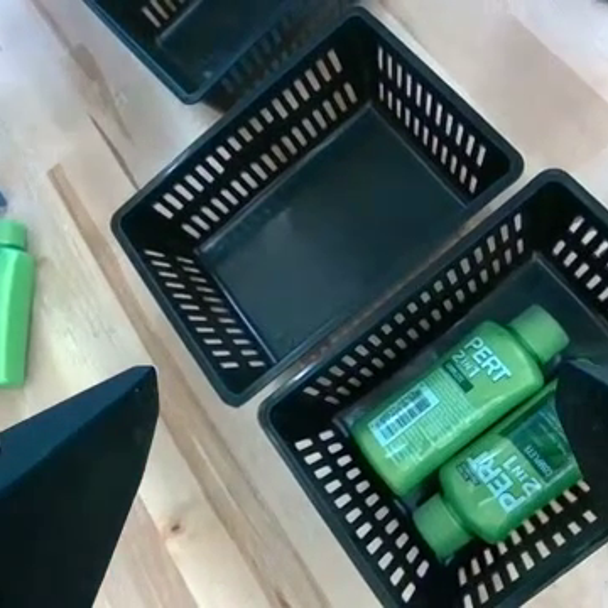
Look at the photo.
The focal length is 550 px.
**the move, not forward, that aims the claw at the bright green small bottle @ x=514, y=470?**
2.6 inches to the right and 3.2 inches down

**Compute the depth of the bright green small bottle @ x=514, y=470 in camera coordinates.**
approx. 8.5 inches

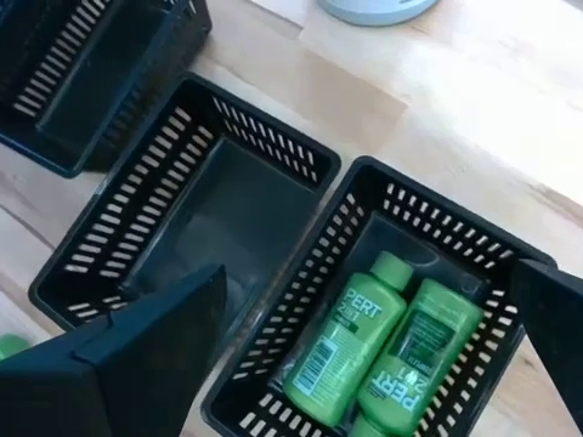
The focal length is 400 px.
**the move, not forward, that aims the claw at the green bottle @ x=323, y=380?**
0.8 inches to the left and 3.9 inches down

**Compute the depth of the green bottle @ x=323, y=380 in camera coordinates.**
approx. 8.2 inches

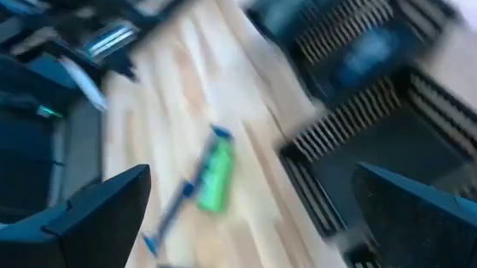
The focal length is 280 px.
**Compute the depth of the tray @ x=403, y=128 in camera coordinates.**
approx. 11.1 inches

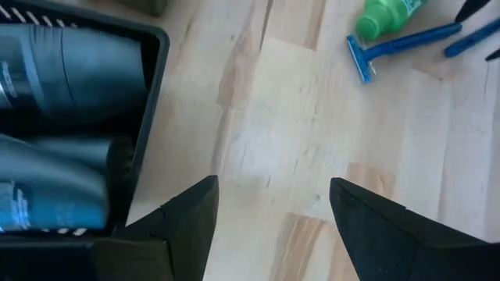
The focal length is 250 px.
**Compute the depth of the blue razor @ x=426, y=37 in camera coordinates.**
approx. 9.2 inches

